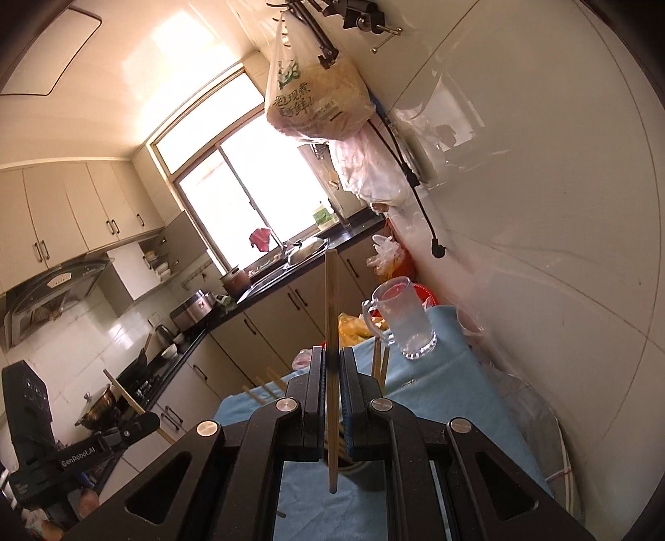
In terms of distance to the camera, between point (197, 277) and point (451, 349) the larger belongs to point (197, 277).
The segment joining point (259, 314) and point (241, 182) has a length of 3.7 feet.
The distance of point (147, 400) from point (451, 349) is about 4.5 feet.
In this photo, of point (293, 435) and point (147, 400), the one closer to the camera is point (293, 435).
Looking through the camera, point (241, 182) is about 6.3 feet away.
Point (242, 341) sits 5.6 feet from the camera.
